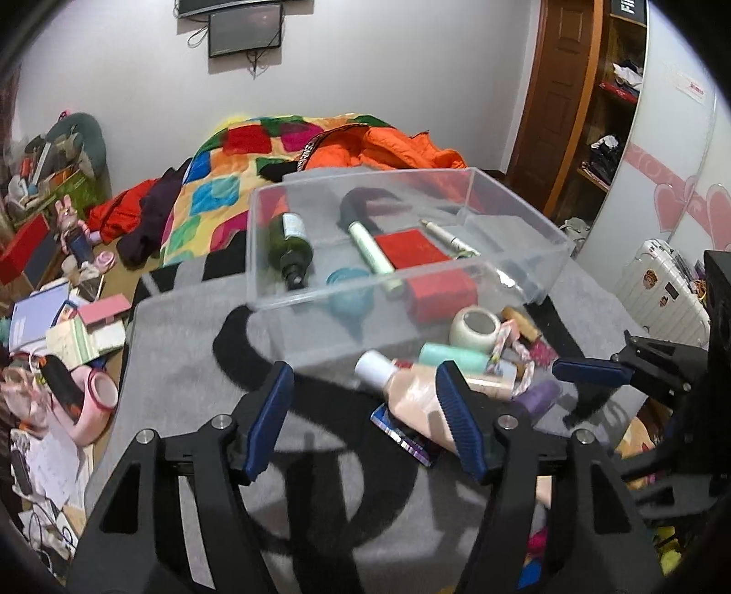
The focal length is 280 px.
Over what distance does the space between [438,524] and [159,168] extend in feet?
6.459

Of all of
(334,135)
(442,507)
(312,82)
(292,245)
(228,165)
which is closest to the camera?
(442,507)

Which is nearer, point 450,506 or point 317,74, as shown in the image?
point 450,506

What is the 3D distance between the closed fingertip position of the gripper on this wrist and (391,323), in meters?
0.063

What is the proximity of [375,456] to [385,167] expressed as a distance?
50.8cm

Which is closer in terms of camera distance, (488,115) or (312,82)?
(312,82)

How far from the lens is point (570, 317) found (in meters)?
0.237

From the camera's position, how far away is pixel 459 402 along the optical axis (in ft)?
0.286

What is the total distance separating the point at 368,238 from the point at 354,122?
805 mm

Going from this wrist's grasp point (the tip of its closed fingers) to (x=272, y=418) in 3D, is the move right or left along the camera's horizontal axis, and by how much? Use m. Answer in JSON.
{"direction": "left", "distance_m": 0.031}

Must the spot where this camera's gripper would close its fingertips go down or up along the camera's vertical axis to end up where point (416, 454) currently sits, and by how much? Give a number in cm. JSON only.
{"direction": "down", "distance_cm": 5.7}

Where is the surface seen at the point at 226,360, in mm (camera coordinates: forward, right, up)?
(189, -105, -49)

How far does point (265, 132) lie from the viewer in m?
0.723

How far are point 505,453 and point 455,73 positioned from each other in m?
2.216

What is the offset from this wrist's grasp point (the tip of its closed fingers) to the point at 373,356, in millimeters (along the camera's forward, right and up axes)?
(45, 5, -4)

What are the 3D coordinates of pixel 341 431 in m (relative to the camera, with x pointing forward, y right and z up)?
(0.158, -0.015, -0.084)

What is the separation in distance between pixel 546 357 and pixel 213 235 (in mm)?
545

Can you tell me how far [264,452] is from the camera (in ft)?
0.238

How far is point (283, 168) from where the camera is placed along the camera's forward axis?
0.610 metres

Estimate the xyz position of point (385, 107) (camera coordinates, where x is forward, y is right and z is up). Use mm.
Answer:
(1555, 131, 1238)

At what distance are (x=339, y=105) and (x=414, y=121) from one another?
22.06 inches

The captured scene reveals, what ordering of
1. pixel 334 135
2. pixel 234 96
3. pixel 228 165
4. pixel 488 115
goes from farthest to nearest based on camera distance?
pixel 488 115 > pixel 234 96 > pixel 228 165 > pixel 334 135

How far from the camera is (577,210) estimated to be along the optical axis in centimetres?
130.3

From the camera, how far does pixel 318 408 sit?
0.169 metres

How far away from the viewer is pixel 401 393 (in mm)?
155

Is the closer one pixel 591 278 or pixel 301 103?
pixel 591 278

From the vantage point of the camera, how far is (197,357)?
187mm
